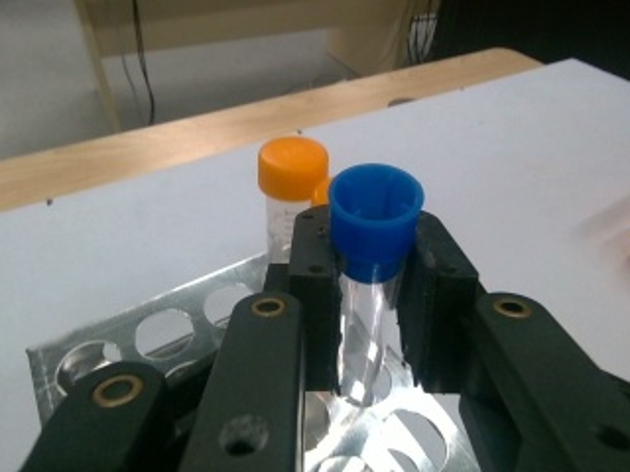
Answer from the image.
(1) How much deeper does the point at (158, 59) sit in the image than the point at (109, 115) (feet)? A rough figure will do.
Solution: 2 ft.
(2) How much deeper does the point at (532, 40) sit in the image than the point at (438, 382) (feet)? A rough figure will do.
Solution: 4 ft.
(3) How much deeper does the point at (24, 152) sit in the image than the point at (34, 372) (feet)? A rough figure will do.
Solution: 4 ft.
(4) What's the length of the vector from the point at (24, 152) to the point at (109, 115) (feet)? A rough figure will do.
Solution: 1 ft.
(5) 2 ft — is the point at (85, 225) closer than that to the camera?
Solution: Yes.
